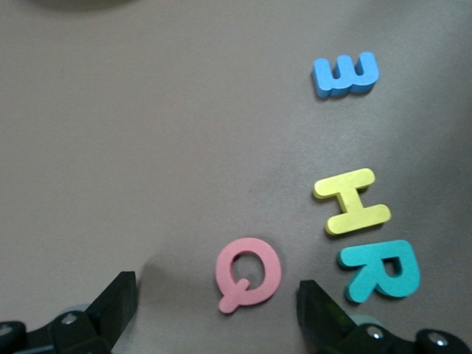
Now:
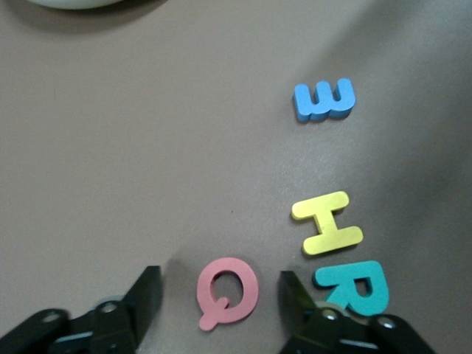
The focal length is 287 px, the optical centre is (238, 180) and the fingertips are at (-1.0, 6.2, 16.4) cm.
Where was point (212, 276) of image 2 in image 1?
[231, 257]
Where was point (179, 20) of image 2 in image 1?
out of view
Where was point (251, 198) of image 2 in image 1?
[271, 176]
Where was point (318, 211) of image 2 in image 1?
[342, 189]
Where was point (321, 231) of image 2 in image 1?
[346, 209]
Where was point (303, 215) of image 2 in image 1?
[326, 193]
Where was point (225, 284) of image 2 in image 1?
[245, 265]
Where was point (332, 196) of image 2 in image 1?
[356, 173]
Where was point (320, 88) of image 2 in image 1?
[341, 62]
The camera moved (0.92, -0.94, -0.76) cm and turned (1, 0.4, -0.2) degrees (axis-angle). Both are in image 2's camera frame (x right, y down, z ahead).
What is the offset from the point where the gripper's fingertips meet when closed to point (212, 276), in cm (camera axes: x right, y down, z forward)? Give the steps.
Match in image 1: (231, 257)
Lens distortion: small
Without the rotation = (231, 257) rotated by (-1, -0.4, 0.2) degrees = (229, 262)
Parallax in x = 229 - 212 = 17 px
Pixels from centre = 229 - 238 = -9 px
Depth = (focal length · move right - pixels from centre · move ahead) / parallax = (287 · 0.92 - (-9) · (-0.76)) / 17 = (264.04 - 6.84) / 17 = 257.2 / 17 = 15.1 cm
Right of the camera = (x - centre x) · depth / focal length = (212 - 238) · 15.1 / 287 = -1.4 cm
Down from the camera = (y - centre y) · depth / focal length = (276 - 180) · 15.1 / 287 = 5.1 cm
Offset = (right, down, depth) - fingertips = (-1.4, 5.1, 15.1) - (-1.0, 6.2, 16.4) = (-0.4, -1.1, -1.3) cm
If I closed now, would that point be between the fingertips? maybe
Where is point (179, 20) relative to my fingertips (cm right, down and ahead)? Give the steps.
Match in image 1: out of view, so can't triangulate
Depth by eye ≈ 22.7 cm
Right of the camera = (x - centre x) · depth / focal length = (179 - 238) · 22.7 / 287 = -4.7 cm
Down from the camera = (y - centre y) · depth / focal length = (20 - 180) · 22.7 / 287 = -12.7 cm
Offset = (right, down, depth) - fingertips = (-4.7, -12.7, 22.7) - (-1.0, 6.2, 16.4) = (-3.7, -18.9, 6.3) cm
If I closed now, would that point be between the fingertips? no
